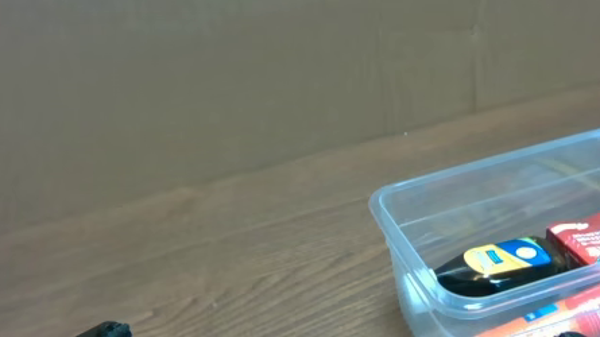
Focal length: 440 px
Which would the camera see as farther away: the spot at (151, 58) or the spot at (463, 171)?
the spot at (151, 58)

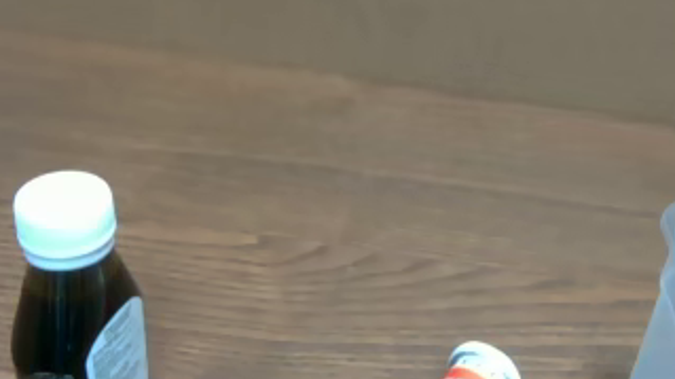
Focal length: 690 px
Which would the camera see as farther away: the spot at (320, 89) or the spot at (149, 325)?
the spot at (320, 89)

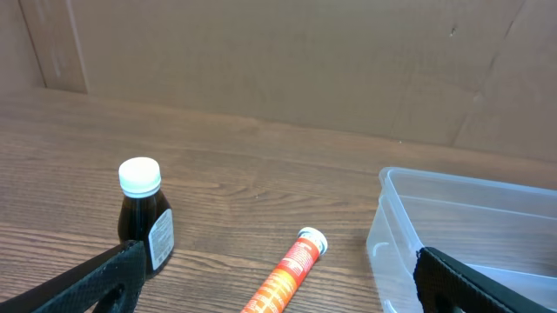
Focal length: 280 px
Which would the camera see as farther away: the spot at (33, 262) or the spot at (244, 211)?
the spot at (244, 211)

